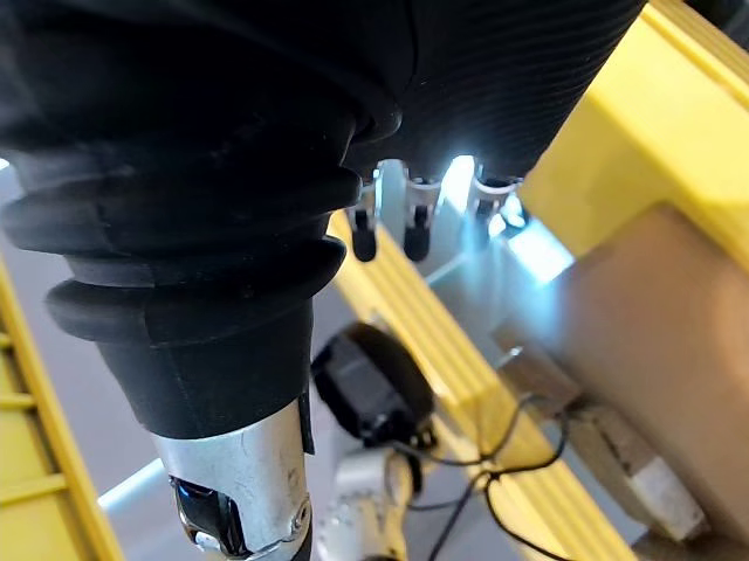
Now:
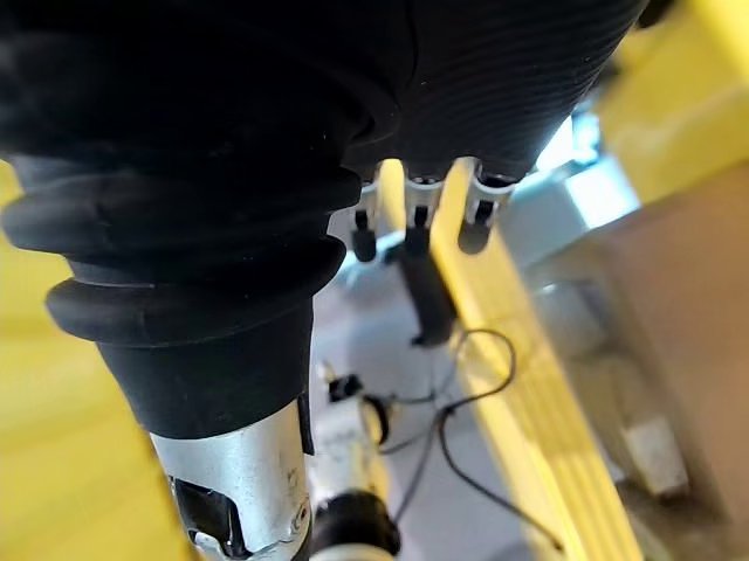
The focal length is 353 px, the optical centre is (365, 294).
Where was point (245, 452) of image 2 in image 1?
on the gripper
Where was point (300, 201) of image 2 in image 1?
on the gripper
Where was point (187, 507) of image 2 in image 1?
on the gripper
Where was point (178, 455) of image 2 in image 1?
on the gripper
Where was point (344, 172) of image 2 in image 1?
on the gripper
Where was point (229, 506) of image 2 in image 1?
on the gripper
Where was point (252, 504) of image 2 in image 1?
on the gripper
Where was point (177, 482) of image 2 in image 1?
on the gripper
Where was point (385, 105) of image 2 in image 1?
on the gripper
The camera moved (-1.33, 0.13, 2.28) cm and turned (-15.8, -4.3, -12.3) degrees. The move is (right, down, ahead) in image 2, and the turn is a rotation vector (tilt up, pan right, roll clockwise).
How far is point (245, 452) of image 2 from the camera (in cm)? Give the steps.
In image 1: it moves with the camera, so can't triangulate
Depth ≈ 8.7 cm
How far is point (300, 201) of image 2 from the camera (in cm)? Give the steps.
In image 1: it moves with the camera, so can't triangulate
Depth ≈ 6.0 cm
